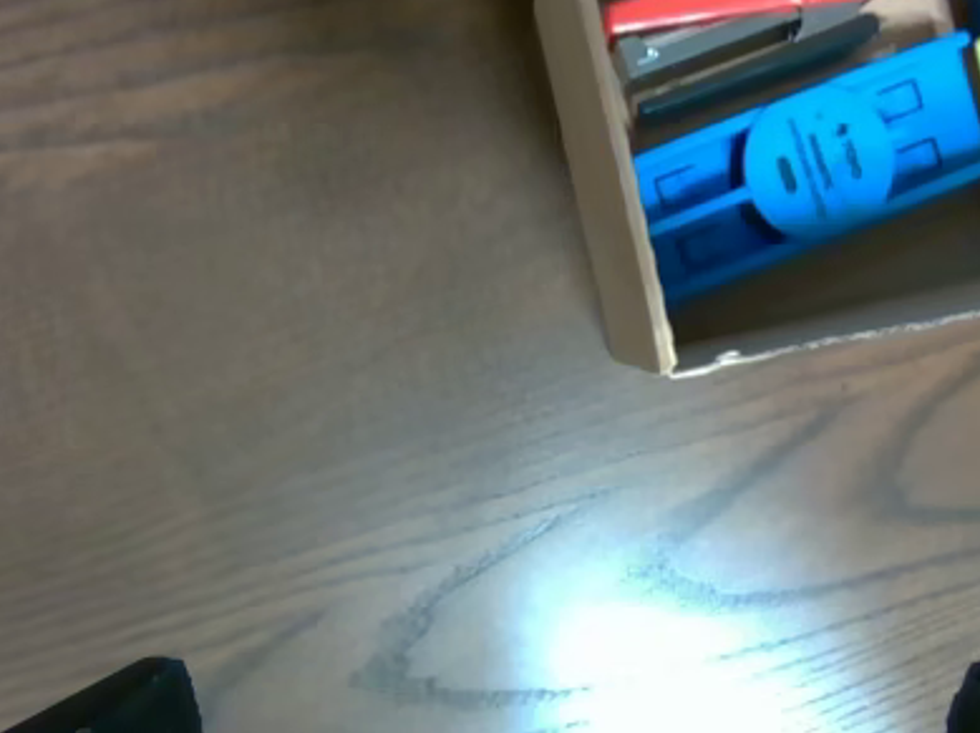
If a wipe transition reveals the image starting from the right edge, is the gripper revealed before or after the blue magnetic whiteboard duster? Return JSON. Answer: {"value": "after"}
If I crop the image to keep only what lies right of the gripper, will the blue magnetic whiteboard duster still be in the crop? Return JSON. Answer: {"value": "yes"}
